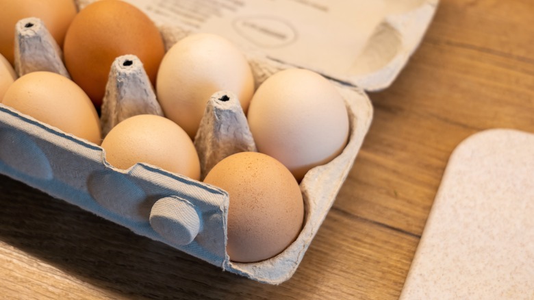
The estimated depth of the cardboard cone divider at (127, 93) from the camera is 37.5 centimetres.
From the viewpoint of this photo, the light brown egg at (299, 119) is 36.3 centimetres away.
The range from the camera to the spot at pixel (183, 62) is 37.5 centimetres.
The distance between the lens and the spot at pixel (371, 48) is 46.4 centimetres.
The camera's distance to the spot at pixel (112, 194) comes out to 34.4 centimetres.
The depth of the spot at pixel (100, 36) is 38.1 centimetres.
